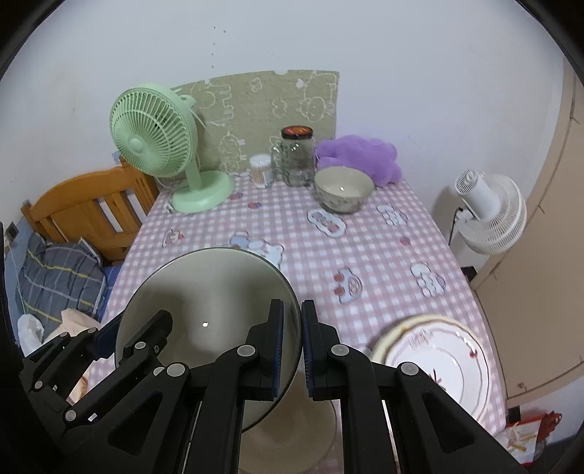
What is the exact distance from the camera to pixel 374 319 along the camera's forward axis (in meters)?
0.312

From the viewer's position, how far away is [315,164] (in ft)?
1.762

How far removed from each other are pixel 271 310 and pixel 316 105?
543mm

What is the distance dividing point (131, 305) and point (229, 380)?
0.113m

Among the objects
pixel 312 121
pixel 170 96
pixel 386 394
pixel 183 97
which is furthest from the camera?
pixel 312 121

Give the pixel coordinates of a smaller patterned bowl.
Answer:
[342,190]

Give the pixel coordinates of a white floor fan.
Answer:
[489, 211]

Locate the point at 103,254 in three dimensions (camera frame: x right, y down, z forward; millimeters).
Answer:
(-876, 20, 787)

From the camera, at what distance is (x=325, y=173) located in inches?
18.33

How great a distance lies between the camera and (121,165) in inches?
20.47

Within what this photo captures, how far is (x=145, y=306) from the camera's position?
0.134 meters

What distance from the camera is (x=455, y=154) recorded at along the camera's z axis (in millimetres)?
557

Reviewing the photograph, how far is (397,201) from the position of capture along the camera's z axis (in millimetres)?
499

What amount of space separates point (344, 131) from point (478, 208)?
465 mm

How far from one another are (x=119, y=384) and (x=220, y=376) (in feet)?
0.188

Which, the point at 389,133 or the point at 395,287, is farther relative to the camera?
the point at 389,133

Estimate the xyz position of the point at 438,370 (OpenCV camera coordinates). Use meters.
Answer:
(0.200, 0.164, 0.222)

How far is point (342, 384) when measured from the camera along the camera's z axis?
6.5 cm

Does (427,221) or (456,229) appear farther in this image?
(456,229)
